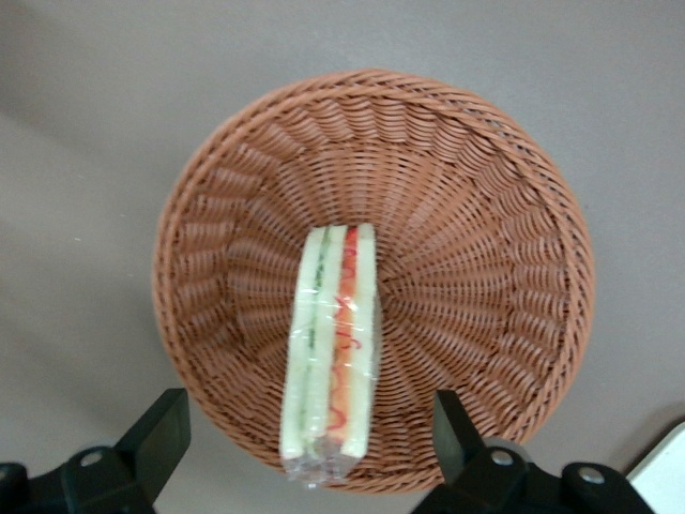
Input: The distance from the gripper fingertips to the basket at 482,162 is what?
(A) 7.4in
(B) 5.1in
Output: (A)
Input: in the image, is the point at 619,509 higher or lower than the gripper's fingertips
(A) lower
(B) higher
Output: (A)
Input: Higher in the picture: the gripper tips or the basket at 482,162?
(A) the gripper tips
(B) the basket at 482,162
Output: (B)
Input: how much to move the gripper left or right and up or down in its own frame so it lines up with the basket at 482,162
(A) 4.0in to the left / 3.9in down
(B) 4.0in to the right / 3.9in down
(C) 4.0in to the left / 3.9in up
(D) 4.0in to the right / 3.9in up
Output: (D)
